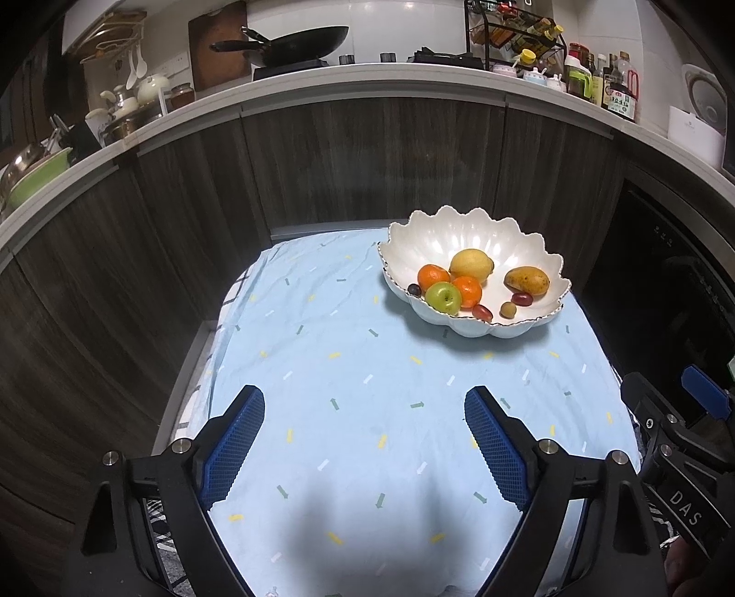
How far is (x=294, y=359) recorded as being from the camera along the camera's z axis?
342 millimetres

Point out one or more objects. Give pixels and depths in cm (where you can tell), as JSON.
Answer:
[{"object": "lemon", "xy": [470, 264], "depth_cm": 37.7}, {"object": "green apple", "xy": [443, 297], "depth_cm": 33.8}, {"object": "wok", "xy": [294, 42]}, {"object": "blue patterned cloth", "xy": [349, 367], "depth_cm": 33.3}, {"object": "white scalloped bowl", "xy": [460, 230], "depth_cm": 46.8}, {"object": "yellow-brown mango", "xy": [526, 280], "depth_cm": 35.8}]

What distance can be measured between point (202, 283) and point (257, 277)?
0.52 metres

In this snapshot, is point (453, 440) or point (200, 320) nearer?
point (453, 440)

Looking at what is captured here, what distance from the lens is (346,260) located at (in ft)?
1.58

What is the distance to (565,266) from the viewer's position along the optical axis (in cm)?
73.8

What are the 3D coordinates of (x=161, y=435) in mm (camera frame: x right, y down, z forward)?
(-626, 381, 649)

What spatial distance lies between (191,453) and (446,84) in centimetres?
66.5

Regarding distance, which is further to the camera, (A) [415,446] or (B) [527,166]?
(B) [527,166]

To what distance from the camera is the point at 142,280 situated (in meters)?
0.63

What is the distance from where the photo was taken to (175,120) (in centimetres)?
43.5

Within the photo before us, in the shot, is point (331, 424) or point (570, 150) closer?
point (331, 424)

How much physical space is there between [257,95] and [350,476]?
2.199 ft

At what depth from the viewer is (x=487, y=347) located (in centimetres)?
33.6

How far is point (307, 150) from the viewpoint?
0.55 m

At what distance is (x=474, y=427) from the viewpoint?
0.316ft

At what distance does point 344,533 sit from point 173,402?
82.6 cm

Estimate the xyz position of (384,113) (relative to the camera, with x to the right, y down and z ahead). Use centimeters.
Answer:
(4.4, -41.8, 48.6)
